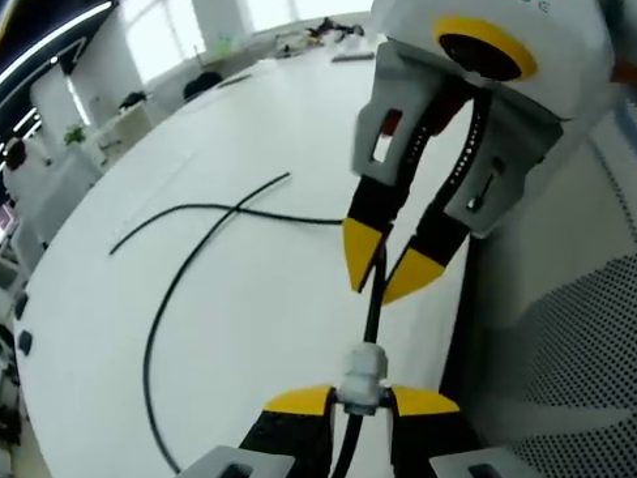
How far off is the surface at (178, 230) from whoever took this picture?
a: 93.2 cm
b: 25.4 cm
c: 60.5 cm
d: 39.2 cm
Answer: d
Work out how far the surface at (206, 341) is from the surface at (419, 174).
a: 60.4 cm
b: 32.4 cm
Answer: b
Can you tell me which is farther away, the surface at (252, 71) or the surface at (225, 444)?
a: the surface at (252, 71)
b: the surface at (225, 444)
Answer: a
